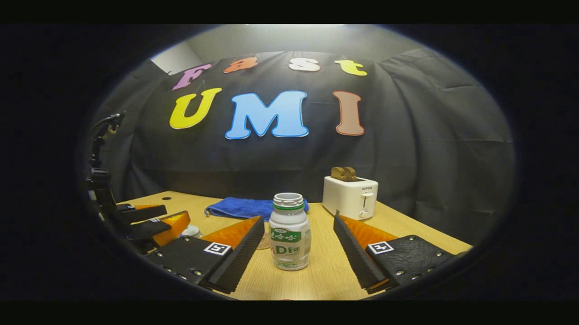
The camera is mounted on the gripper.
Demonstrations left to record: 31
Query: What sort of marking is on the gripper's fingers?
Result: Black and white square markers
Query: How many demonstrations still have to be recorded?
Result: There are 31 demonstrations left to record.
Query: Would you say the bottle at (289, 232) lies more than 10 inches from where the camera is? Write 1 for yes and 0 for no.
Result: 0
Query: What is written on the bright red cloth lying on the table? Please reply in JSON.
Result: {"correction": "The cloth lying on the table is blue, not red, and no writing can be made out on it."}
Query: How far is the point at (322, 187) from where the picture was taken?
Result: It's about 22.4 inches away.
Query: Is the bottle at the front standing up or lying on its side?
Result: Standing upright
Query: What's the camera depth reading for the point at (312, 104)?
Result: It's 20.3 inches away.
